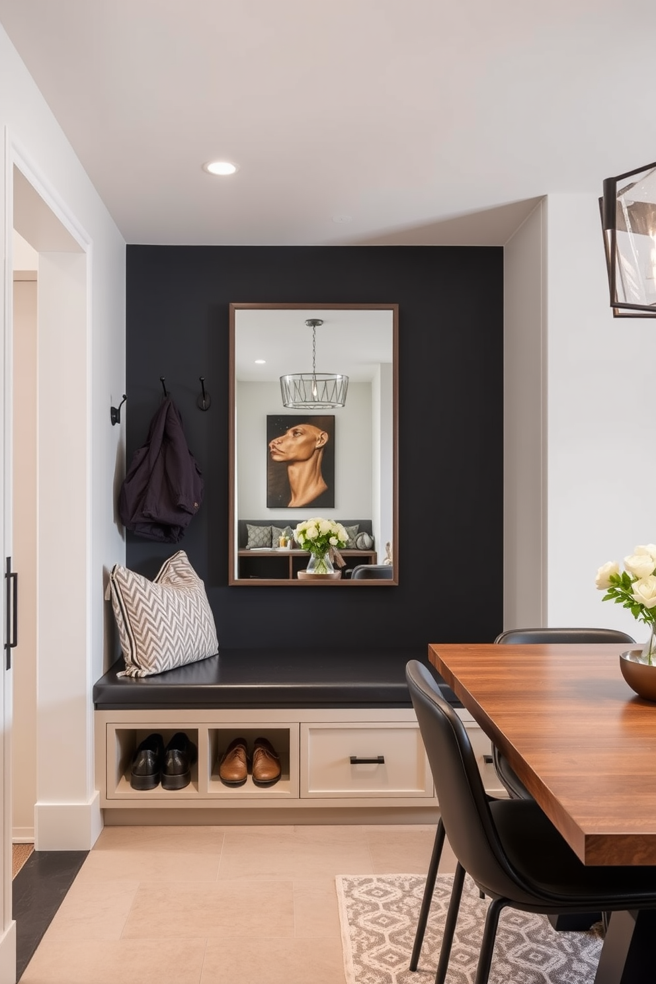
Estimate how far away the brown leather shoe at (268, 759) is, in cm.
313.9
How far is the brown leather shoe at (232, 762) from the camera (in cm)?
311.9
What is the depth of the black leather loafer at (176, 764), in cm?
309.0
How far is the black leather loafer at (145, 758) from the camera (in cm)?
308.4
